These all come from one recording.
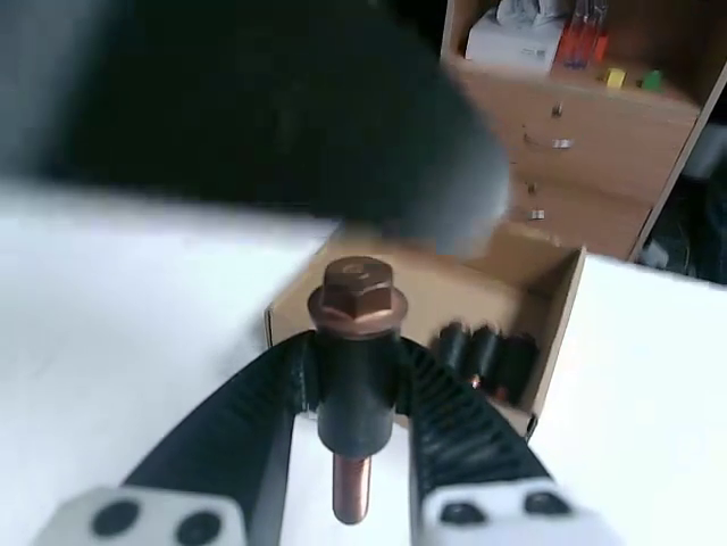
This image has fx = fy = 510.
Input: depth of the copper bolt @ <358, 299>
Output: 104 millimeters.
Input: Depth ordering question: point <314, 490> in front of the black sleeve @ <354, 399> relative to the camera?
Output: No.
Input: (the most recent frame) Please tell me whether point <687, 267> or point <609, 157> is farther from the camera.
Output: Point <687, 267>.
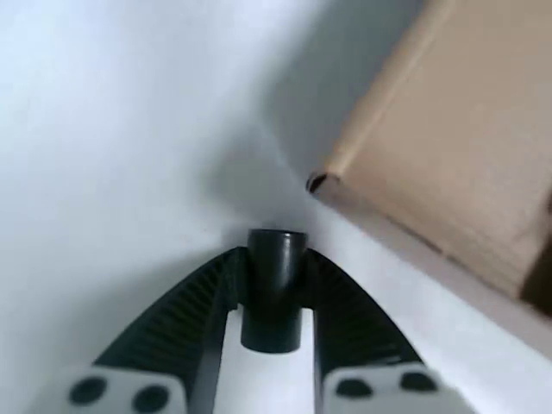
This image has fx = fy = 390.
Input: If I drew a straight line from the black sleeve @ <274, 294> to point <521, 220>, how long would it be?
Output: 78 millimeters.
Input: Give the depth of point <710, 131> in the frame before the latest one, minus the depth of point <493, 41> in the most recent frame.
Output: 1558 millimeters.
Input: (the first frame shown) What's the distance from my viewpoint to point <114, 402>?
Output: 290 millimeters.
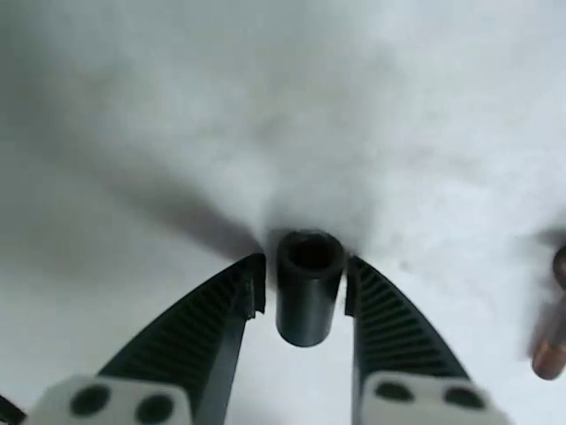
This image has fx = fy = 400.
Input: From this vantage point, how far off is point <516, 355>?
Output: 168 millimeters.
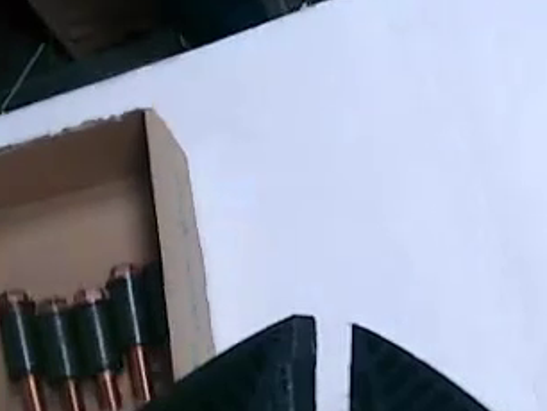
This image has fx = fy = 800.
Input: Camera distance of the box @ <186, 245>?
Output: 390 millimeters.
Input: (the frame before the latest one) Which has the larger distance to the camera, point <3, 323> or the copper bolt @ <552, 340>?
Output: Point <3, 323>.
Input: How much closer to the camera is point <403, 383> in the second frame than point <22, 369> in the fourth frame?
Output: 327 millimeters.
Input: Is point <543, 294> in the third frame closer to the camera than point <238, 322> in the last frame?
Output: Yes.
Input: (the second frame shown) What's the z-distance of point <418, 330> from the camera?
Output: 119 millimeters.
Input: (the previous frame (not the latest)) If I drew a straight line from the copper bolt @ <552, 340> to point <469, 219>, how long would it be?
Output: 58 millimeters.
